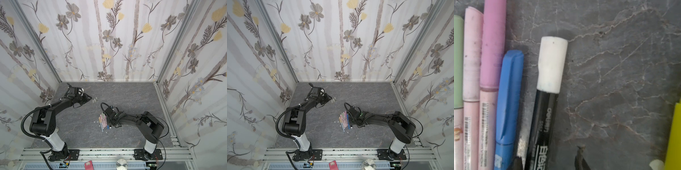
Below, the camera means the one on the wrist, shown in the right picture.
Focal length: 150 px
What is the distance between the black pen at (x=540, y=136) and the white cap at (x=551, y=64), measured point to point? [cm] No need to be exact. 4
